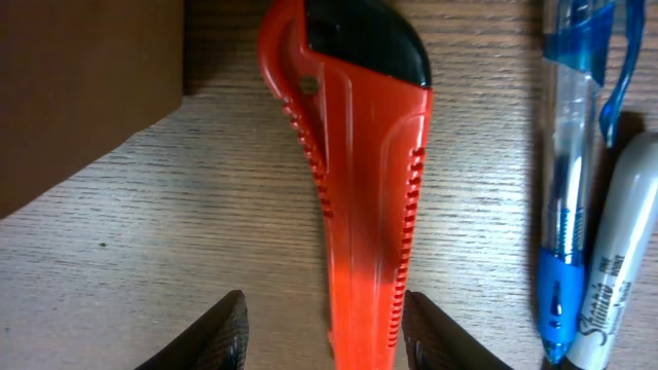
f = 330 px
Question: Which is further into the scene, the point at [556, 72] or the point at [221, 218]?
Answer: The point at [221, 218].

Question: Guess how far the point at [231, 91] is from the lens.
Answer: 0.091m.

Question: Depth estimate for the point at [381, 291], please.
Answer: 0.106m.

